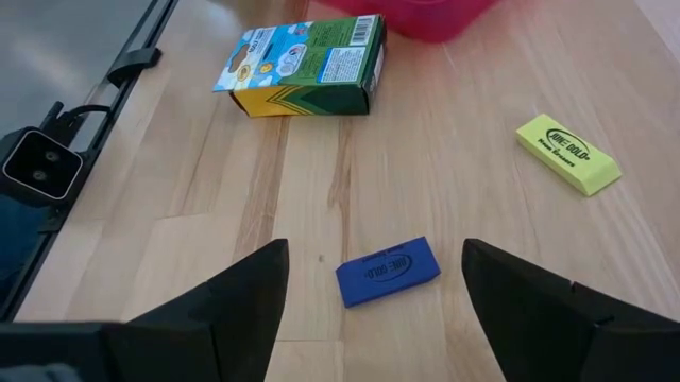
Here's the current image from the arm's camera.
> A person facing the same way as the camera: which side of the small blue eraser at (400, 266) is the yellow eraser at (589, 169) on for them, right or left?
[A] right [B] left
[A]
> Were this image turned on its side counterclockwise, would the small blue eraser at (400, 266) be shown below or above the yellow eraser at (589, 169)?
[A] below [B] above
[A]
